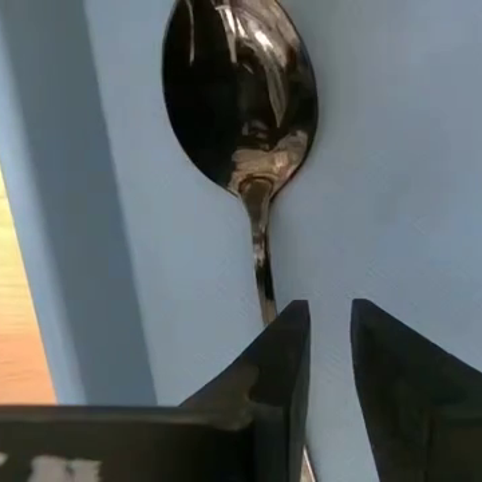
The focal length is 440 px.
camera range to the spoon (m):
0.121
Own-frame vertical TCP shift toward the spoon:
up
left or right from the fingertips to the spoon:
left
